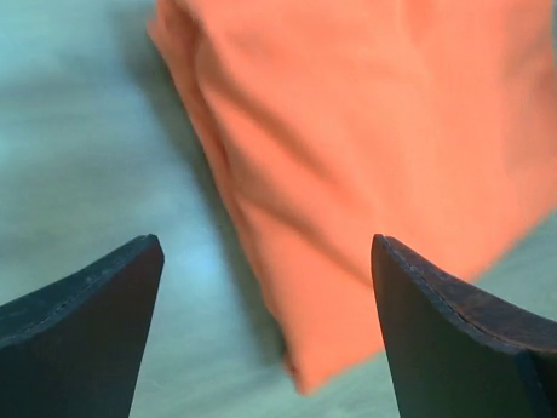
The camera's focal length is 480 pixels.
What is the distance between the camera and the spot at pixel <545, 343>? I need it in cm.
6.4
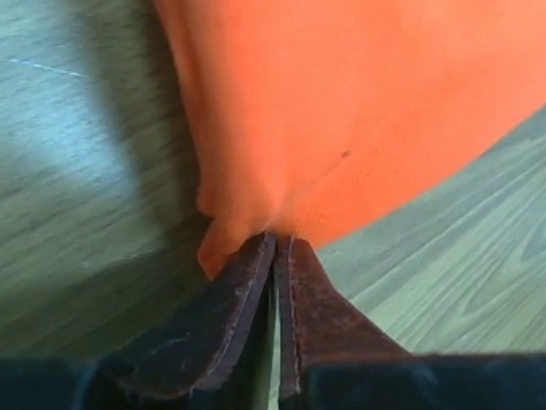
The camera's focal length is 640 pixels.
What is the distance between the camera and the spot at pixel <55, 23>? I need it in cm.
10.7
